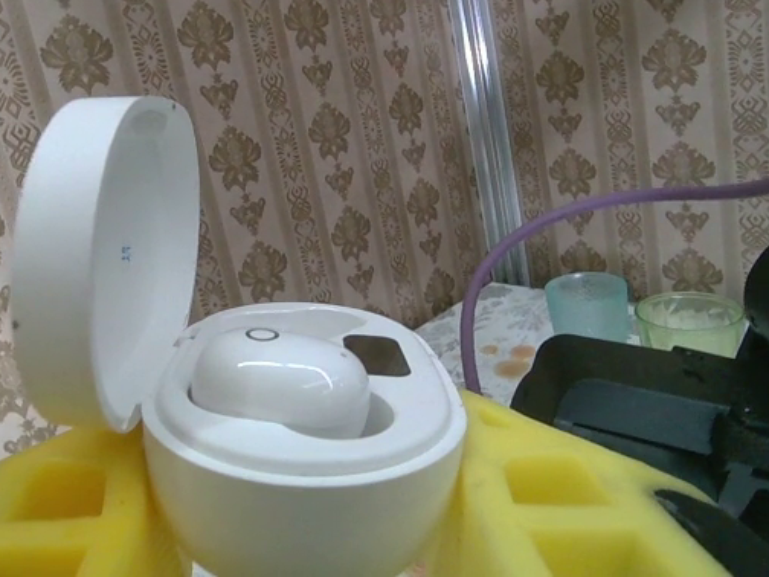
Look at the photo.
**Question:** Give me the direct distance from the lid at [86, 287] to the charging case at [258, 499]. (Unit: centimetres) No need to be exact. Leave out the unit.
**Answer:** 3

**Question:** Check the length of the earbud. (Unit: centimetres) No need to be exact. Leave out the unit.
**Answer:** 2

